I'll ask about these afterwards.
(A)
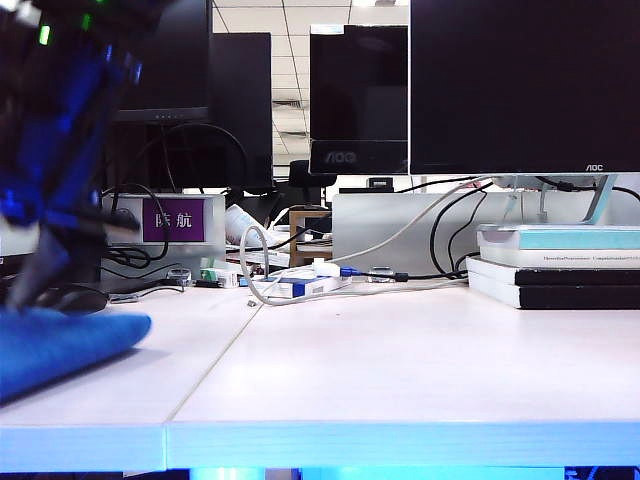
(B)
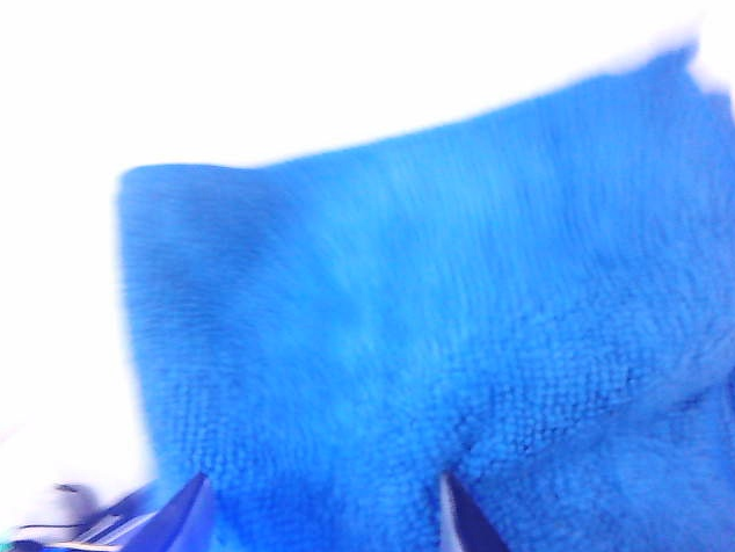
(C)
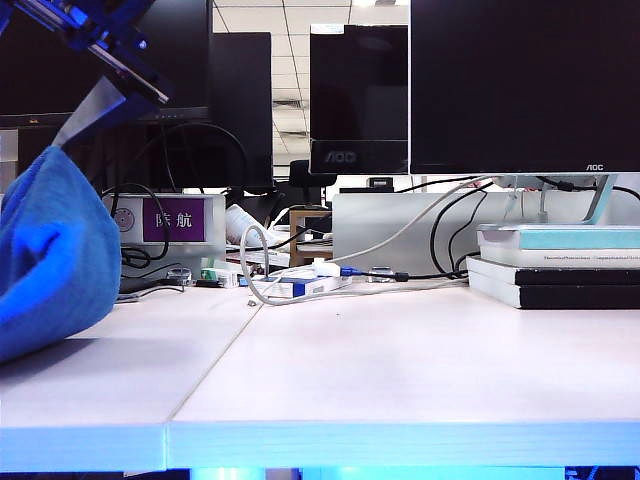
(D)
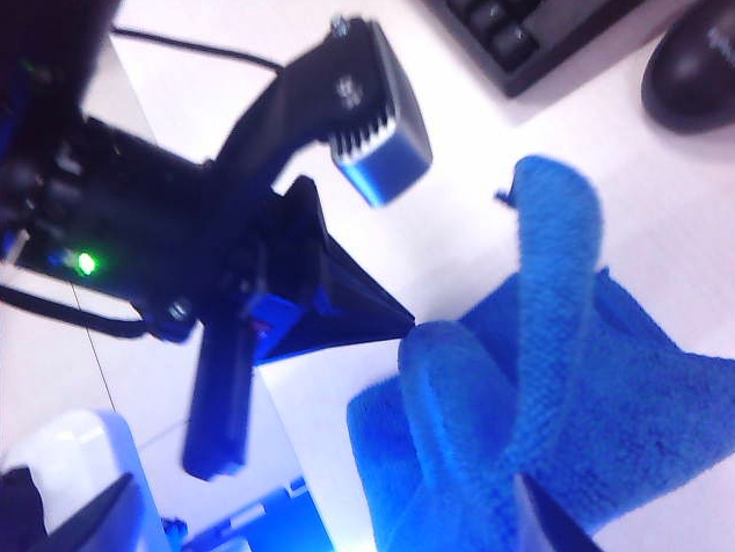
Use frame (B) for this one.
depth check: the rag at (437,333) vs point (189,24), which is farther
Point (189,24), I'd say.

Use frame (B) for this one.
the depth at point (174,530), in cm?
The camera is 7.8 centimeters from point (174,530).

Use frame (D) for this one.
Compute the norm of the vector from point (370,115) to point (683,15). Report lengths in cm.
I'd say 20.3 centimeters.

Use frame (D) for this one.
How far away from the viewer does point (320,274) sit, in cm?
Approximately 19.0 centimeters.

